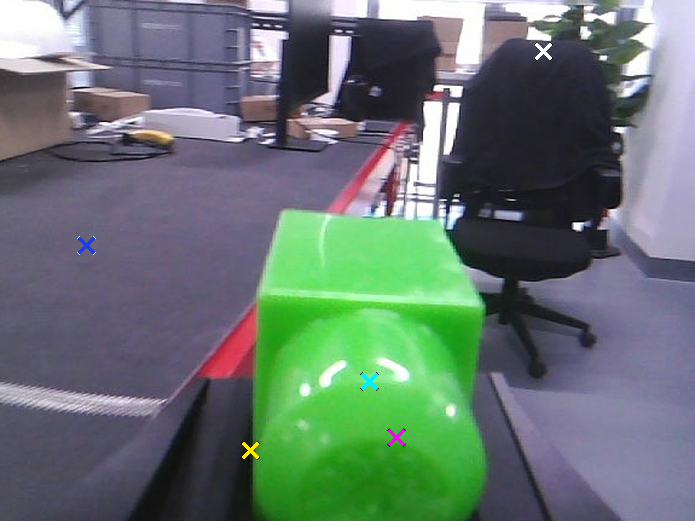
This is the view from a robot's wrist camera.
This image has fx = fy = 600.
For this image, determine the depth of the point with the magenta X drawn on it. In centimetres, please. About 7.6 centimeters.
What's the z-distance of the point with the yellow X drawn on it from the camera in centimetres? About 9.5 centimeters.
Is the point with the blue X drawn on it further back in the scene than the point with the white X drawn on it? No.
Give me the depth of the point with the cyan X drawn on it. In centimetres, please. About 7.8 centimeters.
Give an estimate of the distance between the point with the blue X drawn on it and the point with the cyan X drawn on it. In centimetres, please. About 102.2 centimeters.
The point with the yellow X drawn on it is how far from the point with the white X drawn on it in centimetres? About 255.1 centimeters.
